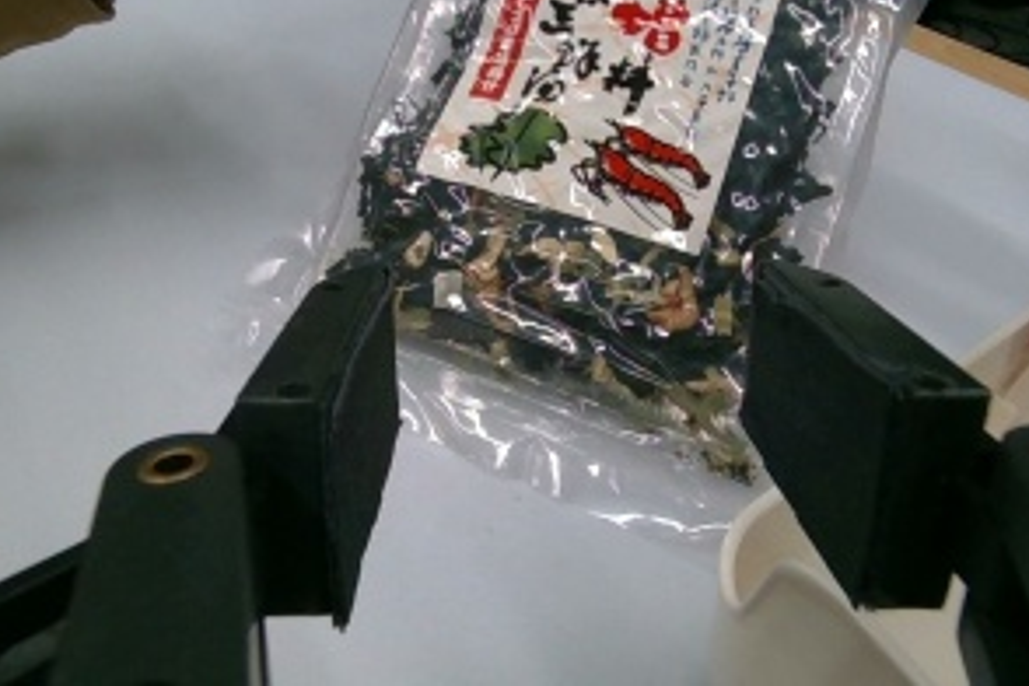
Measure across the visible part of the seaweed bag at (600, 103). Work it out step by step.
Real size ≈ 17.8 cm
Edges: (403, 26), (846, 201)
Size in pixels = √((846 − 403)² + (201 − 26)²) = 476 px
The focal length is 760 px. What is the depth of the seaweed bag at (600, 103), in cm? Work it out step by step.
Distance from the camera = focal length × real size / size in pixels = 760 × 17.8 / 476 = 28.4 cm
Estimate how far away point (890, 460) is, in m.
0.072
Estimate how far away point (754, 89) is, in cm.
25.9
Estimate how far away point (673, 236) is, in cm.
25.2
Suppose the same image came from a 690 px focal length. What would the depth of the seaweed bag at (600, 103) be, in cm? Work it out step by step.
Distance from the camera = focal length × real size / size in pixels = 690 × 17.8 / 476 = 25.8 cm
